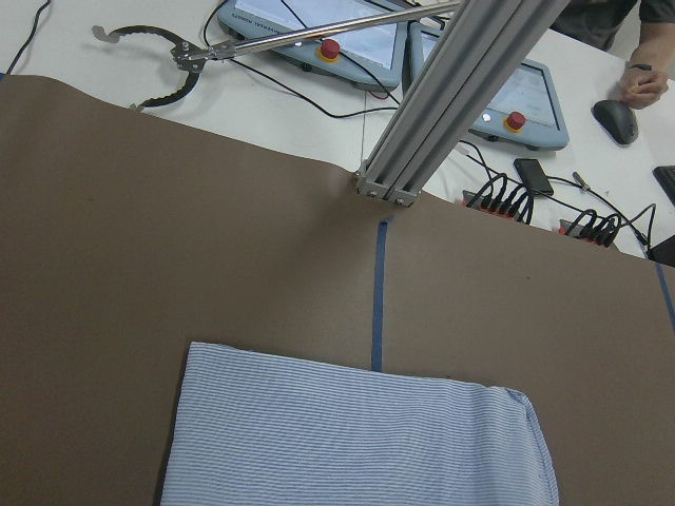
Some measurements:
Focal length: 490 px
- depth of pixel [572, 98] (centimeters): 99
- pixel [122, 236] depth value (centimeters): 43
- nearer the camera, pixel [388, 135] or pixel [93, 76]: pixel [388, 135]
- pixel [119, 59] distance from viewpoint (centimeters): 66
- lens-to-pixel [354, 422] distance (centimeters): 41
